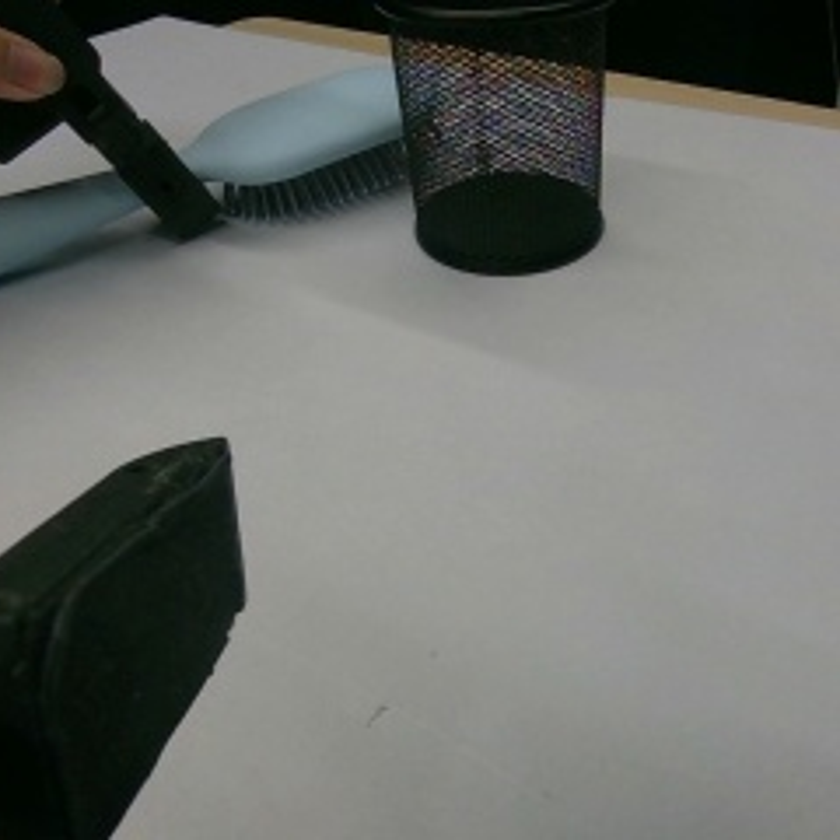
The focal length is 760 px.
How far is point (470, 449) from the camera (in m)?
0.237
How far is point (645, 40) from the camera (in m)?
1.805
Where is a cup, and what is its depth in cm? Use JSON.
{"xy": [502, 61], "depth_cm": 25.5}
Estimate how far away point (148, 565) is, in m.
0.066
